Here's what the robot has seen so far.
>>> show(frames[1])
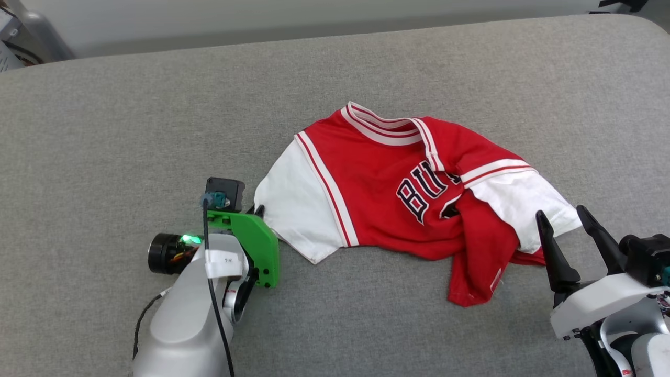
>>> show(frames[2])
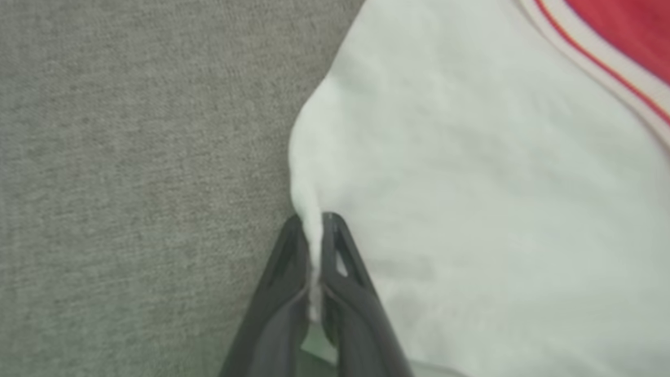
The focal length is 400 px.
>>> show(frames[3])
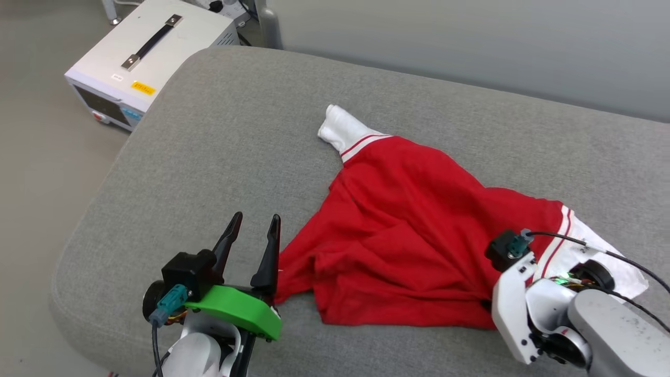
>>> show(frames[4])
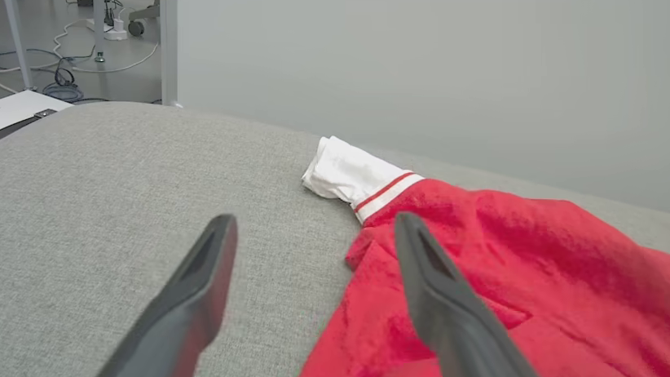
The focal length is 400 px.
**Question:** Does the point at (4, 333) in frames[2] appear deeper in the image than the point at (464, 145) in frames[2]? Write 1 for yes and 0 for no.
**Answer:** 0

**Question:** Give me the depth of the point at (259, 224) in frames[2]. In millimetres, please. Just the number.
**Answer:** 95

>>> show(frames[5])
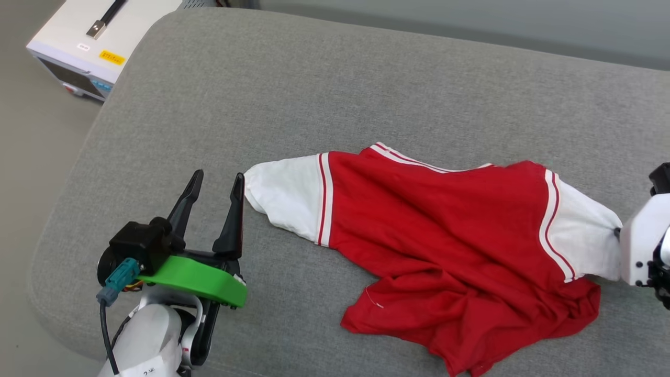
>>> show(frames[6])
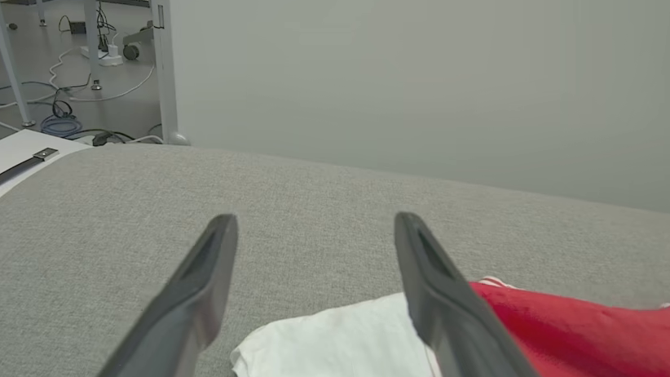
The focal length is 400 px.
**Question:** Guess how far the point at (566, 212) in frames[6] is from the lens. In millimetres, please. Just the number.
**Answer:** 431

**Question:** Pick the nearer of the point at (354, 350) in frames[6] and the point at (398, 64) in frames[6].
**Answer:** point at (354, 350) in frames[6]

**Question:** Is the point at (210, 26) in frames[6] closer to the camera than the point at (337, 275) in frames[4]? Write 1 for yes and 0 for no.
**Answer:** 0

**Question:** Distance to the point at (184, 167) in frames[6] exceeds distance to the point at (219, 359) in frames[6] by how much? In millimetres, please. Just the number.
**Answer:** 178

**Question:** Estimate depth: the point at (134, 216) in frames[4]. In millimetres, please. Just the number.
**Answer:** 276

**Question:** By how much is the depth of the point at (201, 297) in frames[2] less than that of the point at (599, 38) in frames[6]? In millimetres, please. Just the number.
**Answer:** 496

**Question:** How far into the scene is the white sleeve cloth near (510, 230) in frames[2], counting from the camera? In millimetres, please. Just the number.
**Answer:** 103

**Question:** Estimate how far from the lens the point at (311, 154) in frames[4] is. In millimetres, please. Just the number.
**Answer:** 407

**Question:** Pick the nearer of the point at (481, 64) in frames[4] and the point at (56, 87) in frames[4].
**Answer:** point at (481, 64) in frames[4]

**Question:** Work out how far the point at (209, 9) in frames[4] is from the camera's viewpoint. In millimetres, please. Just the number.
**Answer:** 628

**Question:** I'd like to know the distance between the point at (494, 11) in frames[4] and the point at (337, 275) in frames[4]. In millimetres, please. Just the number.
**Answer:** 509

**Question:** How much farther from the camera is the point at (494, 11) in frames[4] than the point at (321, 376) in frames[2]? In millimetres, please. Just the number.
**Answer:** 510

